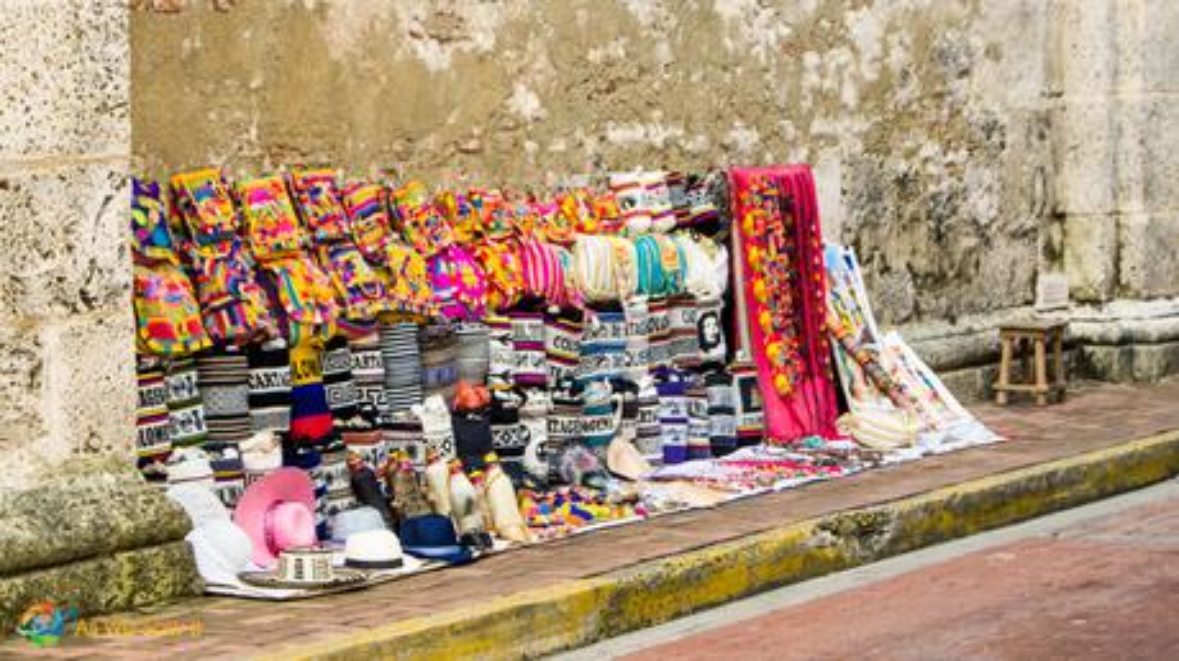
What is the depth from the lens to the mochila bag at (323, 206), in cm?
1009.4
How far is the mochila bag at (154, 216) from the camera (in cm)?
940.6
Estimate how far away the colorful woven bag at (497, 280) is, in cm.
1083.6
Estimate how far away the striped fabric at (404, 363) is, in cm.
1037.5
